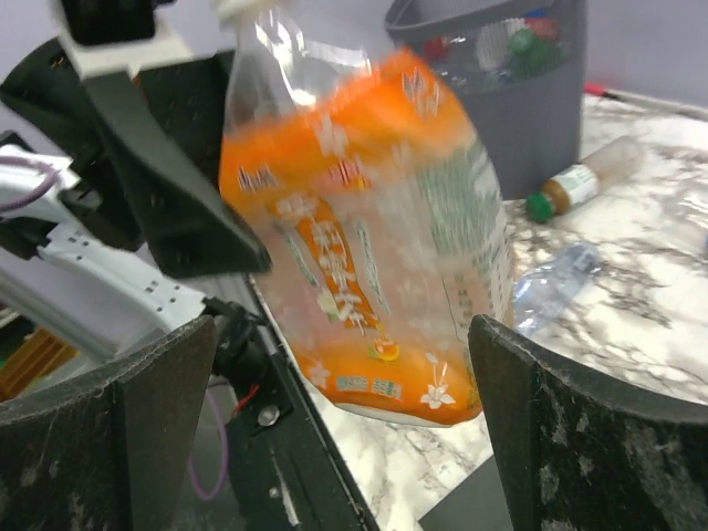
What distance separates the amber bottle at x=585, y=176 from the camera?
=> Roughly 59.1cm from the viewpoint.
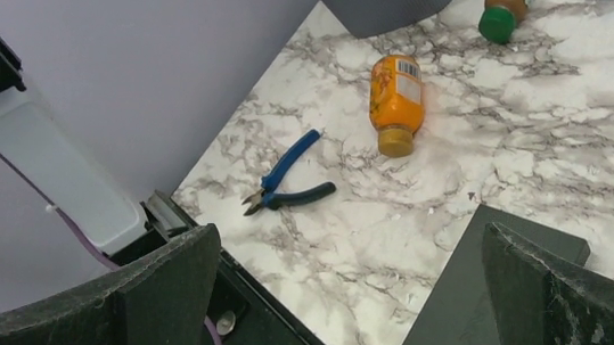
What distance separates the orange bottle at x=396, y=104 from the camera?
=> Roughly 51.1cm from the viewpoint.
